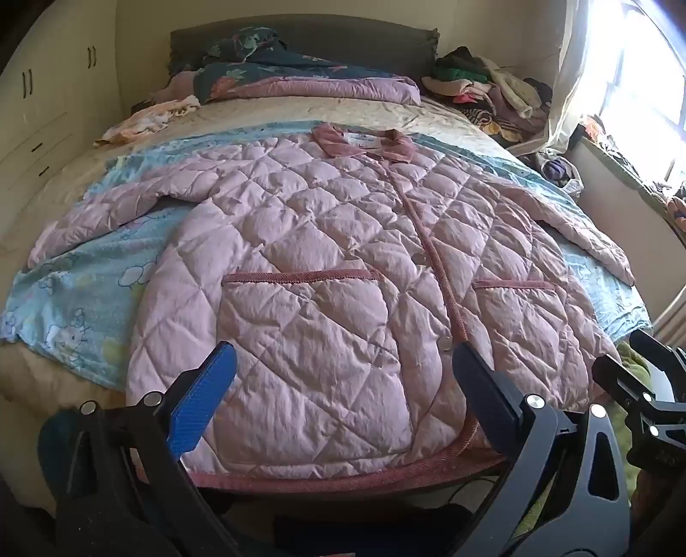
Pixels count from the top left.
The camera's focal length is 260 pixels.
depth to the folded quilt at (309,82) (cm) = 106.1
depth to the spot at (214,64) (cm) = 101.6
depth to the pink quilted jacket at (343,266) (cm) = 26.6
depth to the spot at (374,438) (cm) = 16.6
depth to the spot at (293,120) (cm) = 75.8
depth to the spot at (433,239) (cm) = 31.4
